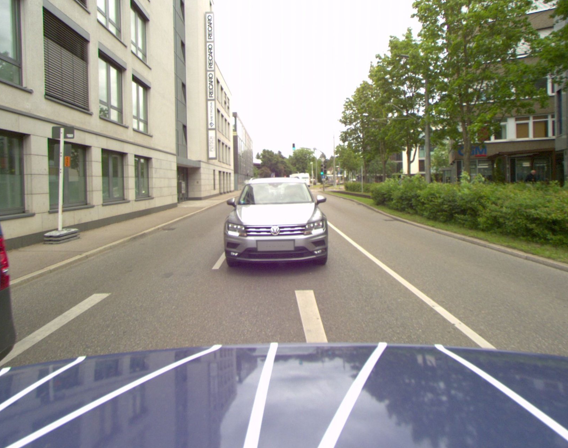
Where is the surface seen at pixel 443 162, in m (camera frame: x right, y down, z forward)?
(25.30, -9.96, 50.84)

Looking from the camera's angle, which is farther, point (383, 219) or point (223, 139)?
point (223, 139)

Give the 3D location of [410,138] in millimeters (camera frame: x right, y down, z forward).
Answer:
(10720, -7310, 26823)

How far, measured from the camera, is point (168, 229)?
39.9 ft

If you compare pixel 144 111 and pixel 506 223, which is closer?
pixel 506 223

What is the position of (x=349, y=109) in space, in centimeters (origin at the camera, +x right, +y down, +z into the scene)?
(832, -1471, 3967)

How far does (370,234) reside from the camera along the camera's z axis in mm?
10088

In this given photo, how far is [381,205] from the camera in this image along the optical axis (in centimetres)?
1821

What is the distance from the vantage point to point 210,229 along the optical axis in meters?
11.7

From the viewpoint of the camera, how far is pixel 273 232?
5.19 metres

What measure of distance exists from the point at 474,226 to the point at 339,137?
107ft

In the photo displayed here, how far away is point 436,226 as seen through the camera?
35.3ft

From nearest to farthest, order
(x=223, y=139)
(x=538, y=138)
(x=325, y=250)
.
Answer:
(x=325, y=250) → (x=538, y=138) → (x=223, y=139)

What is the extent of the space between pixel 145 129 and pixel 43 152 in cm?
785

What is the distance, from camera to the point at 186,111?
25595 millimetres

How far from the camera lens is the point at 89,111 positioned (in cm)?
1013

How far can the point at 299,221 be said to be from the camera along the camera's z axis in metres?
5.43

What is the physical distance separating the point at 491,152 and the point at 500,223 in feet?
73.2

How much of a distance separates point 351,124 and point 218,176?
20013 millimetres

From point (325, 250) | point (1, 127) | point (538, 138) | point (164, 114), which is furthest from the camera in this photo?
point (538, 138)

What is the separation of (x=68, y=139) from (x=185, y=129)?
61.2 ft

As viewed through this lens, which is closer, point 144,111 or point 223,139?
point 144,111

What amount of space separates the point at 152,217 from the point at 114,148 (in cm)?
406
